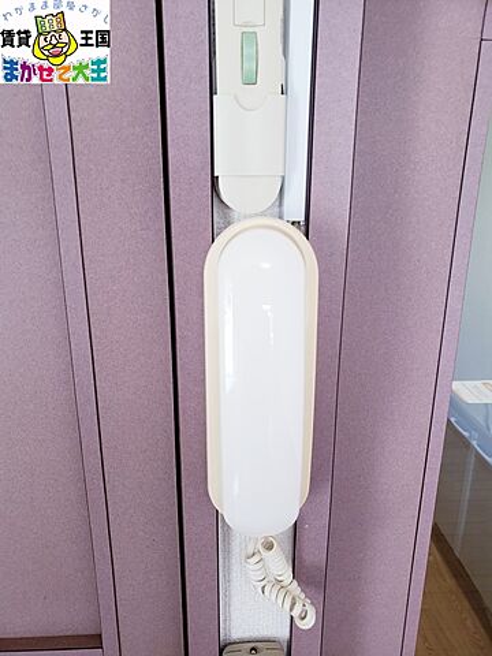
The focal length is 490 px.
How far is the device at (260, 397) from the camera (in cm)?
34.8
